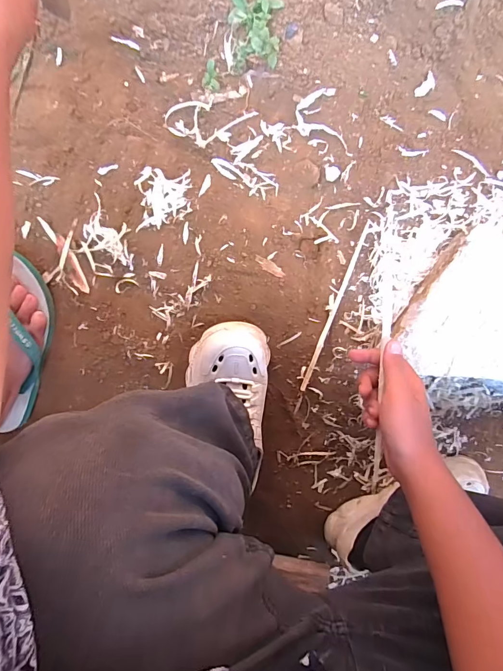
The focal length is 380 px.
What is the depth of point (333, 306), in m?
0.542
